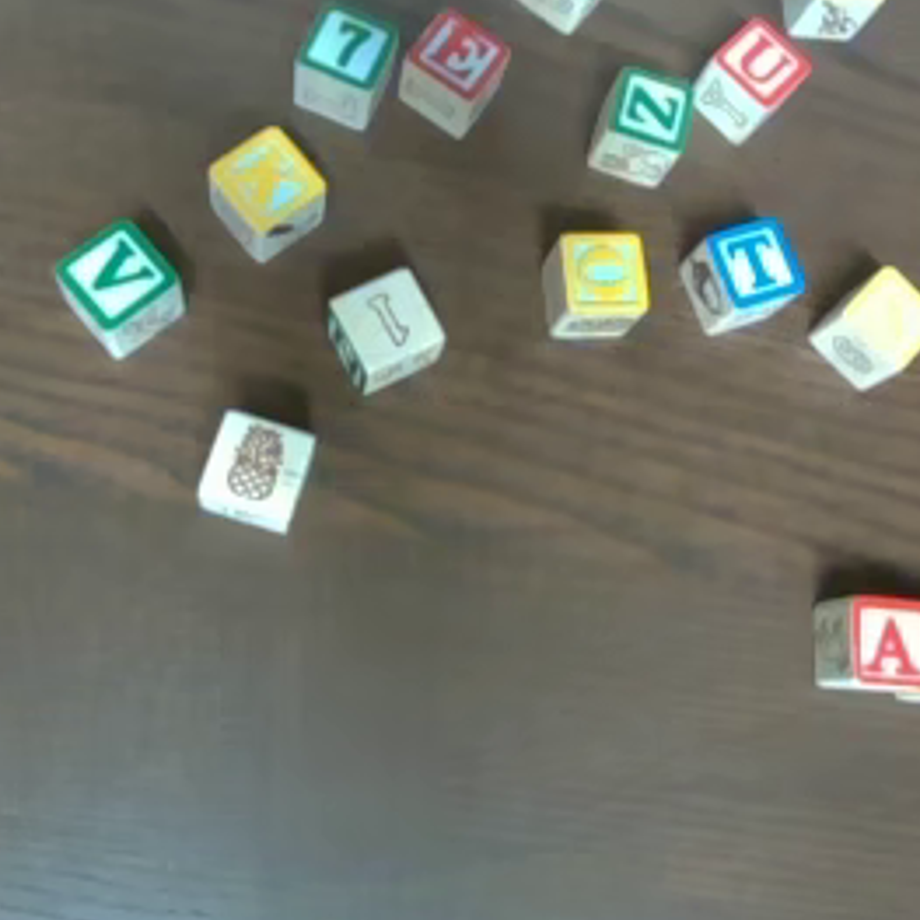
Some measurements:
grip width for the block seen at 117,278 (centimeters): 3.3
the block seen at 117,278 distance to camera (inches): 14.7
